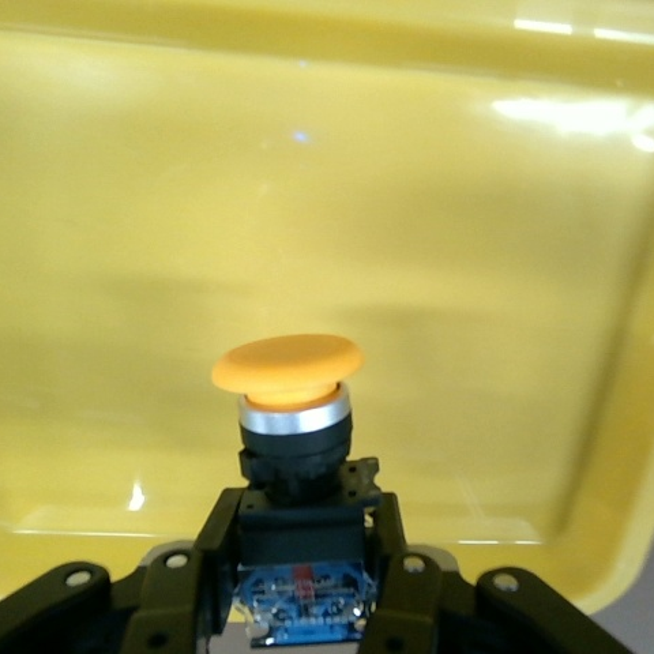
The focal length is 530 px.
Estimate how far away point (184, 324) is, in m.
0.220
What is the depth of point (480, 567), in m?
0.270
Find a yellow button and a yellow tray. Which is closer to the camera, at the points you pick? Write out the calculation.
Yellow button: pixel (284, 371), depth ≈ 13.2 cm
Yellow tray: pixel (517, 196), depth ≈ 20.8 cm
Depths: 13.2 < 20.8
Answer: yellow button
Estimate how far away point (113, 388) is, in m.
0.229
